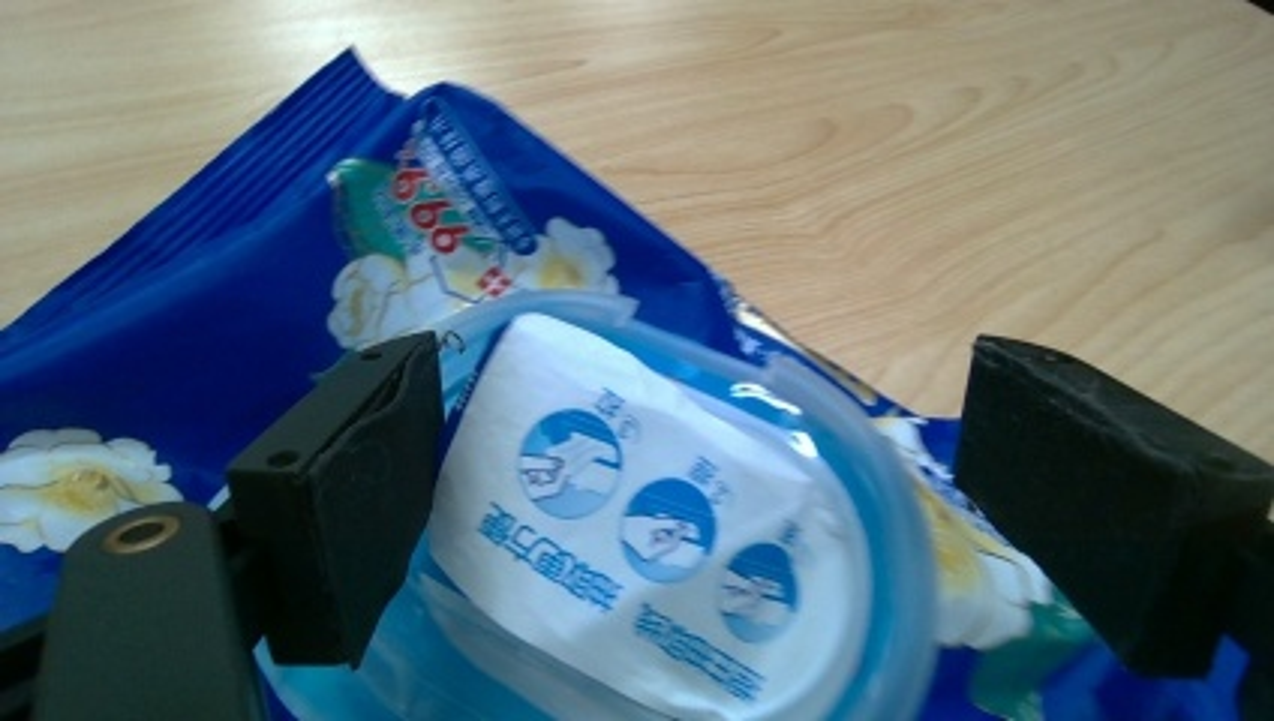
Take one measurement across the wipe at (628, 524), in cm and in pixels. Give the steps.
True span: about 6.2 cm
Endpoints: (455, 435), (860, 645)
Span in the image = sqrt((860 - 455)^2 + (645 - 435)^2) = 456 px
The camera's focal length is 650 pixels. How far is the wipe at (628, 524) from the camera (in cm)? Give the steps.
Depth = focal length * true span / span in the image = 650 * 6.2 / 456 = 8.8 cm
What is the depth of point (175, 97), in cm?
18.5
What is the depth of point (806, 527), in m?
0.089
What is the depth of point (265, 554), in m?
0.063
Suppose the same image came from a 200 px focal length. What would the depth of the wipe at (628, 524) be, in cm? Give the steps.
Depth = focal length * true span / span in the image = 200 * 6.2 / 456 = 2.7 cm
